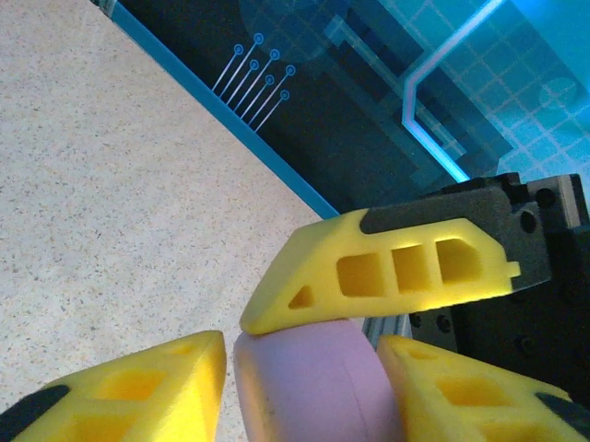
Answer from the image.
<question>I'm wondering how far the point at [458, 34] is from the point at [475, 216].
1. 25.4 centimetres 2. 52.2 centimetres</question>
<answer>2</answer>
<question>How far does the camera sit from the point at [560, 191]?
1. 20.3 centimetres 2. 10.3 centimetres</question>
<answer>2</answer>
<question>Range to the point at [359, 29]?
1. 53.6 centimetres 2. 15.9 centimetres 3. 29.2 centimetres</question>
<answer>1</answer>
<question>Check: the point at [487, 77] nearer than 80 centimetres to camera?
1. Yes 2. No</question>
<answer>1</answer>
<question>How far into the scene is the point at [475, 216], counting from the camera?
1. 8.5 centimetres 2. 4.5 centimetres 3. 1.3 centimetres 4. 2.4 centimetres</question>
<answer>1</answer>
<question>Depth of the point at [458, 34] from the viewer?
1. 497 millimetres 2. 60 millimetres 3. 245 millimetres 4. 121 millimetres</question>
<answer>1</answer>
